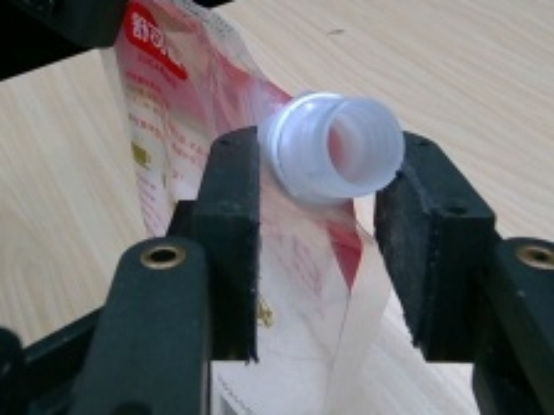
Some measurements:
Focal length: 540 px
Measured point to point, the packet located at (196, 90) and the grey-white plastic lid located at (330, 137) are 84 millimeters apart.
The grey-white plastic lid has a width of 17 millimeters.
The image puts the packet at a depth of 158 millimeters.
